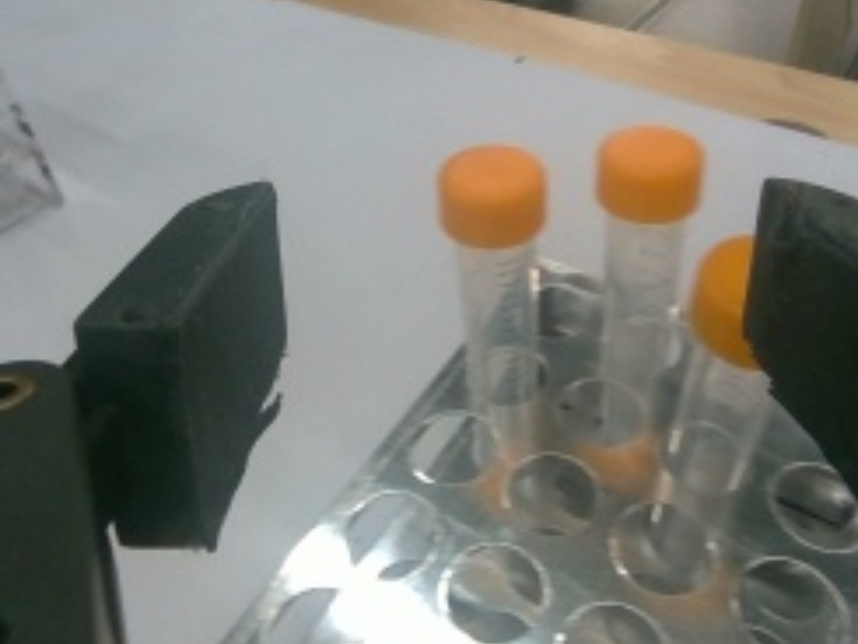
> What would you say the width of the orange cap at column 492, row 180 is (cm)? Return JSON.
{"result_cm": 1.9}
